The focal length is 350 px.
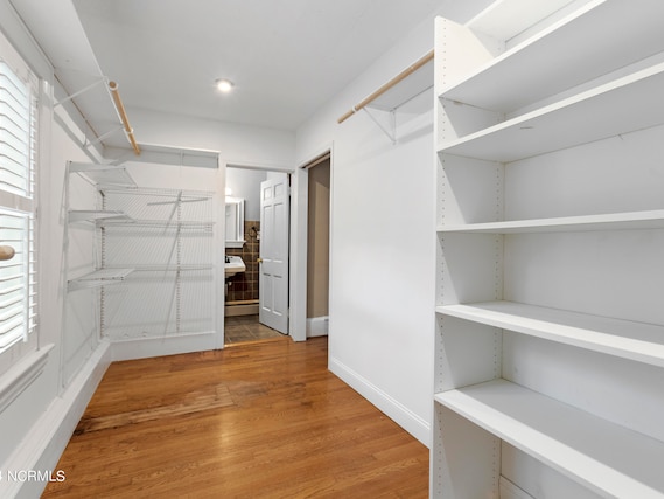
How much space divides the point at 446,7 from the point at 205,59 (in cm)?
168

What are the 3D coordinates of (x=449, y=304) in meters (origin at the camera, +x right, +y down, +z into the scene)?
(0.49, 0.23, 1.43)

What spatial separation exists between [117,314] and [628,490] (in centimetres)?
389

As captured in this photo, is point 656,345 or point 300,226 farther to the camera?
point 300,226

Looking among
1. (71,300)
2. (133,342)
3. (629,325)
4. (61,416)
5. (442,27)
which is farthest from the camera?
(133,342)

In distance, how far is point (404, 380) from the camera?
226cm

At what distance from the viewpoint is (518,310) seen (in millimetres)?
1360

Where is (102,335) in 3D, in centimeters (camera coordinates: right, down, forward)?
(-225, 85, 339)

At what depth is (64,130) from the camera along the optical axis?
7.20 ft

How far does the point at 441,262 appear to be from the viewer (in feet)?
4.64

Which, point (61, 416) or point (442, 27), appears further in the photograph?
point (61, 416)

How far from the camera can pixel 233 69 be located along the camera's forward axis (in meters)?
2.68

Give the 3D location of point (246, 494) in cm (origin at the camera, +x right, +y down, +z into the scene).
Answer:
(-40, 116, 163)

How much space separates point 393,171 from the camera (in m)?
2.38

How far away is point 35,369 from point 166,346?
2.03m

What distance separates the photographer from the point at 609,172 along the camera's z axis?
3.96 feet

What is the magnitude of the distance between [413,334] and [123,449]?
71.7 inches

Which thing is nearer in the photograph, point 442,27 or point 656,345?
point 656,345

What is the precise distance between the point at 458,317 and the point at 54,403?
7.28 ft

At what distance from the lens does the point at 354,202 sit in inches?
114

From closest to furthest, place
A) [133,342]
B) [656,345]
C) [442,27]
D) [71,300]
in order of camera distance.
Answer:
[656,345], [442,27], [71,300], [133,342]

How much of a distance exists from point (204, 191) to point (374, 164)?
2028 millimetres

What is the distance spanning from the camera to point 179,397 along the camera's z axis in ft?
8.63
